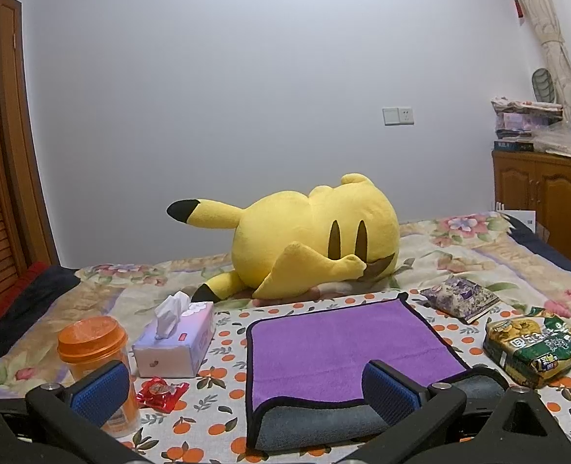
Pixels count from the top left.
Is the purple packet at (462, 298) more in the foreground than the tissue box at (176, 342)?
no
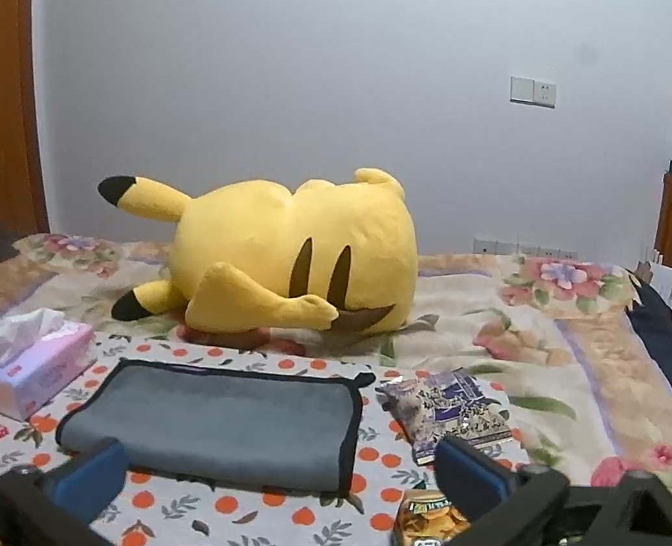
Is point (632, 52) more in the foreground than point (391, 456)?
no
